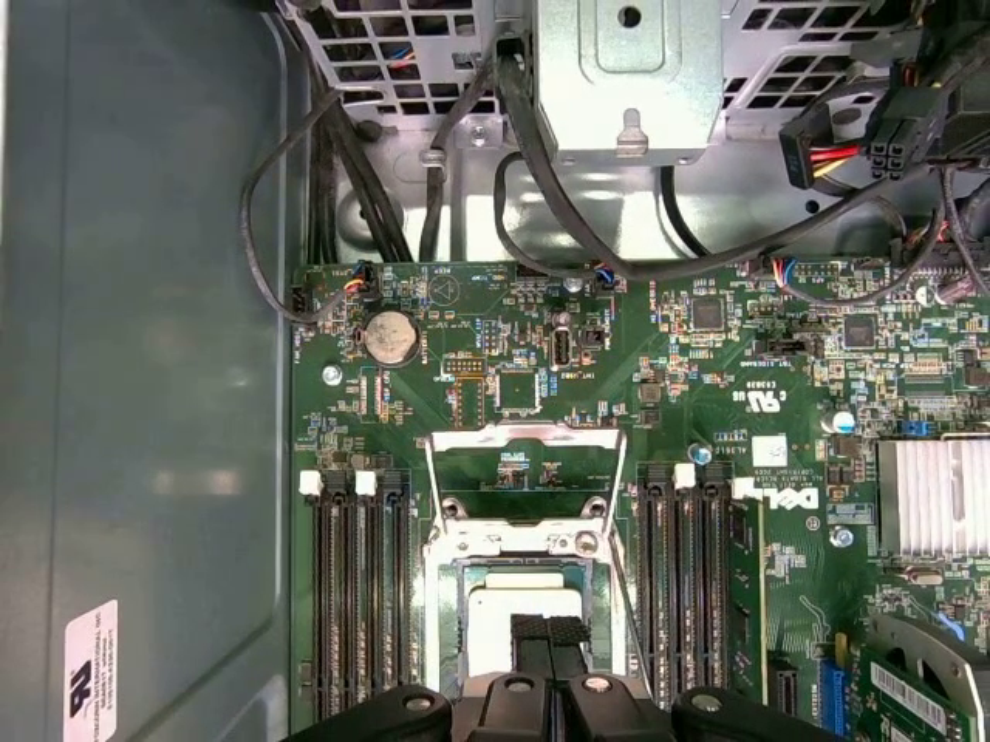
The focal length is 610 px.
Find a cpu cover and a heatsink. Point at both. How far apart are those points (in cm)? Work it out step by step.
Cpu cover: pixel (520, 432), depth ≈ 23.2 cm
Heatsink: pixel (931, 493), depth ≈ 21.9 cm
Gap in the image plane ≈ 15.0 cm
Depth gap = 23.2 − 21.9 = 1.3 cm
Distance = √(gap in the image plane² + depth gap²) = √(15.0² + 1.3²) = 15.1 cm
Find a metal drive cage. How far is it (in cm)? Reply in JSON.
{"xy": [625, 79], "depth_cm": 15.9}
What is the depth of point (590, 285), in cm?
23.9
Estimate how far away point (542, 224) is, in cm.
25.4
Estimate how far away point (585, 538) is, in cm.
22.8
